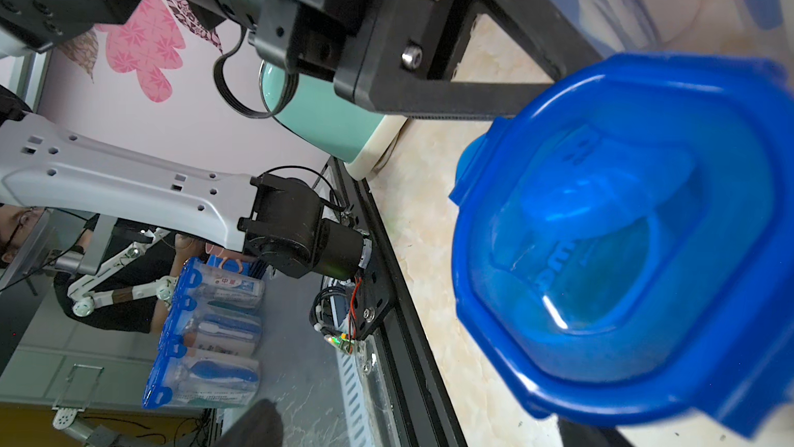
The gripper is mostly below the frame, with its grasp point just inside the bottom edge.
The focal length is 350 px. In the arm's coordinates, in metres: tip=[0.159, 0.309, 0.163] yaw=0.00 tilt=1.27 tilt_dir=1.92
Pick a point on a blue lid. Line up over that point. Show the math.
Blue lid: pixel (661, 276)
Spot straight below the gripper: (446, 422)
Error right in the image ≈ 0.064 m
Error up in the image ≈ 0.018 m
Image right, in the arm's axes = (cos(yaw), sin(yaw)) = (cos(0.00), sin(0.00)) = (1.000, 0.000)
Image up, in the arm's axes = (-sin(yaw), cos(yaw)) = (0.000, 1.000)
Move = error right × image right + error up × image up = 0.064 × (1.000, 0.000) + 0.018 × (0.000, 1.000) = (0.064, 0.018) m
Goal = tip + move = (0.159, 0.309) + (0.064, 0.018) = (0.223, 0.327) m
Length of the move = √(0.064² + 0.018²) = 0.066 m
Lined up before moving (within 0.02 m)? 0.066 ≥ 0.02, so no
